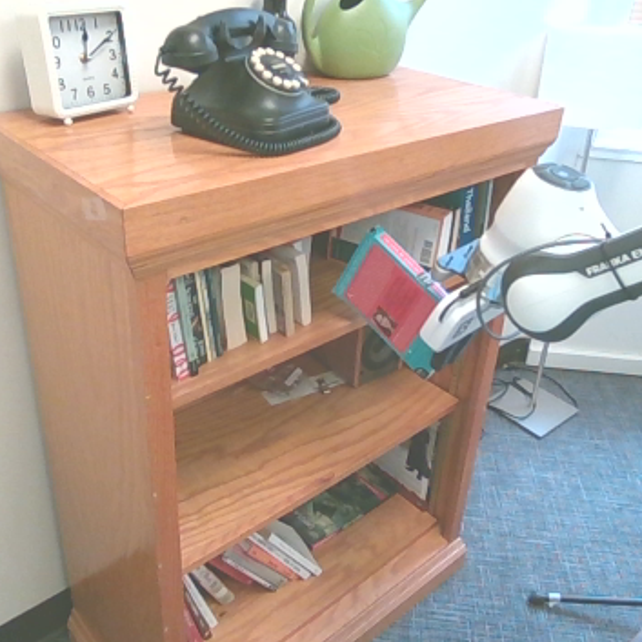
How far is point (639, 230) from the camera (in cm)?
69.1
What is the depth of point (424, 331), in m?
0.931
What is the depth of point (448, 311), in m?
0.892
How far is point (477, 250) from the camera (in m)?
0.914
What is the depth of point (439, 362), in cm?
104.4
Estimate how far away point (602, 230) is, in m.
0.811
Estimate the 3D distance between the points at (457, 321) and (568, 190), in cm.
20.1
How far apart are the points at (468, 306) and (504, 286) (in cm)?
11.2
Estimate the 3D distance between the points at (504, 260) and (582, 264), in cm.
15.9
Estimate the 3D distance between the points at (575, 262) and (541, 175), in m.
0.136
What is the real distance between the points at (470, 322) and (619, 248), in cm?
26.6
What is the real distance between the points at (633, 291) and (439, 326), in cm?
25.9
